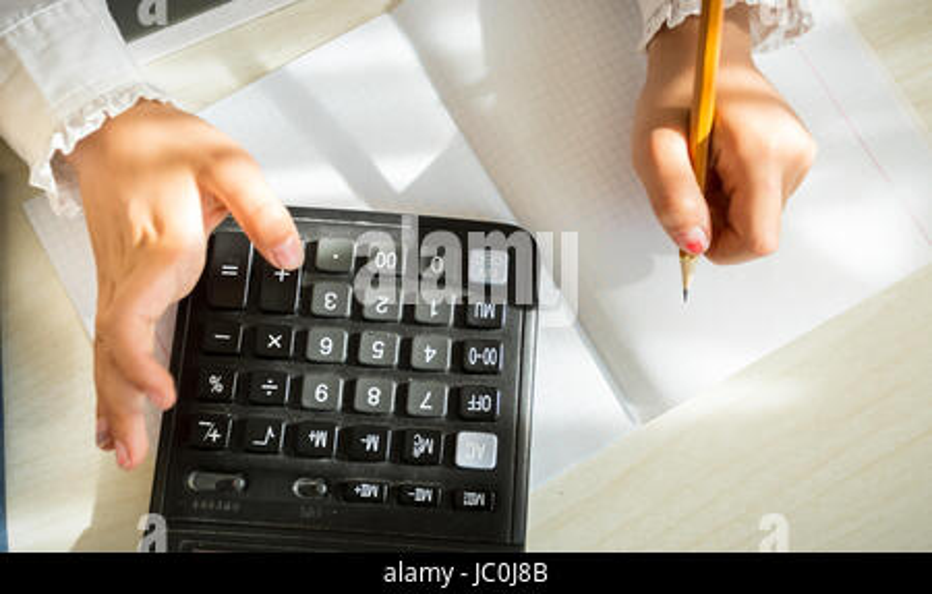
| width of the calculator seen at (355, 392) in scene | 15.3 cm |
